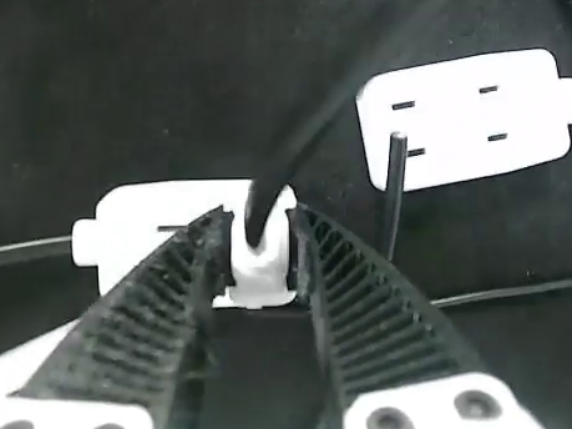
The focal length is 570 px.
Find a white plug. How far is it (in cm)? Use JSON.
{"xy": [480, 116], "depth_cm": 13.9}
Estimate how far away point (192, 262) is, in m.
0.111
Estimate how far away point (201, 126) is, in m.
0.158
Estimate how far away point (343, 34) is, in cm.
15.8
